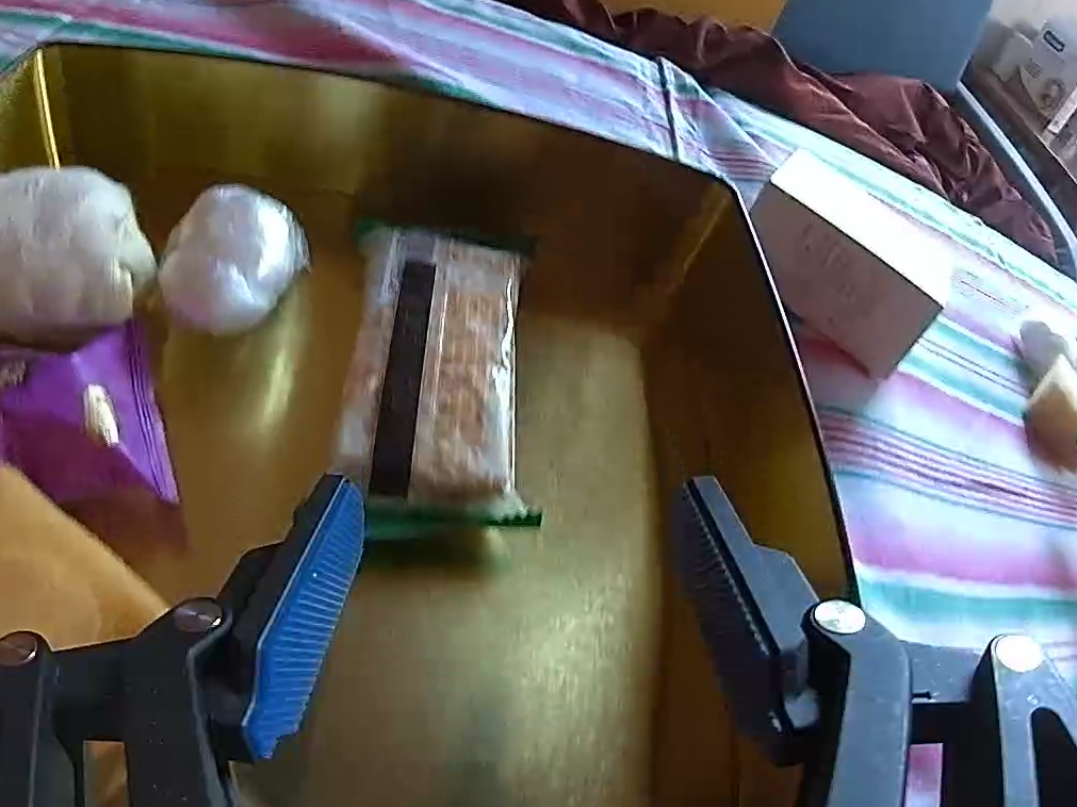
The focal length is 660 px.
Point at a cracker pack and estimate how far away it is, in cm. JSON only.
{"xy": [436, 368], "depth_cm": 17.6}
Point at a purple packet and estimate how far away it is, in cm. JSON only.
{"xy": [63, 411], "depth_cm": 12.3}
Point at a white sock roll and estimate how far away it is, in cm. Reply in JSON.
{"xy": [31, 251], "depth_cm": 14.4}
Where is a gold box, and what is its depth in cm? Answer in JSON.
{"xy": [372, 124], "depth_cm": 22.3}
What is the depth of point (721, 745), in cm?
14.6
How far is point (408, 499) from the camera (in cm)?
15.6
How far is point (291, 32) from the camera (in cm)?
30.6
